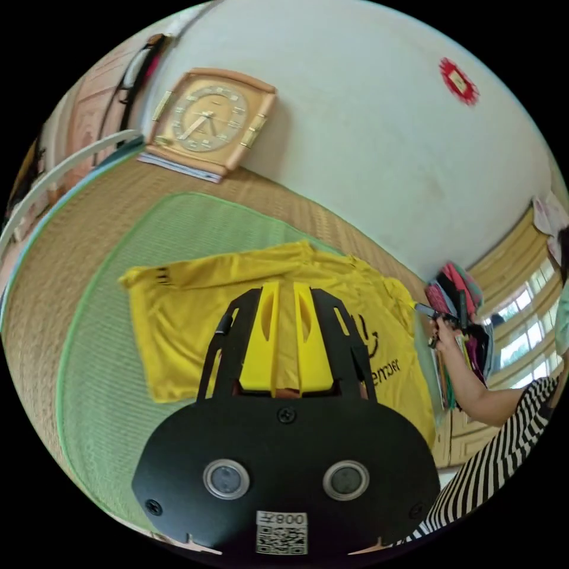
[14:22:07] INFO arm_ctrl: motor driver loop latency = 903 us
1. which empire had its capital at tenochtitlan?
the aztec empire
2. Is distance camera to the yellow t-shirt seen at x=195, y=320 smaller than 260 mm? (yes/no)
yes
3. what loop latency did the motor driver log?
the log shows a loop latency of 903 us.
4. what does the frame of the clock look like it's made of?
wood, by the look of it
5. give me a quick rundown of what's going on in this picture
a black gripper with yellow fingers is held over a yellow t-shirt laid out on a green mat. a clock stands near the white wall, and a red decoration hangs on it. on the right there's someone in a black and white striped top, next to a pile of folded clothes.
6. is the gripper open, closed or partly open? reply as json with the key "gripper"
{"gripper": "partly open"}
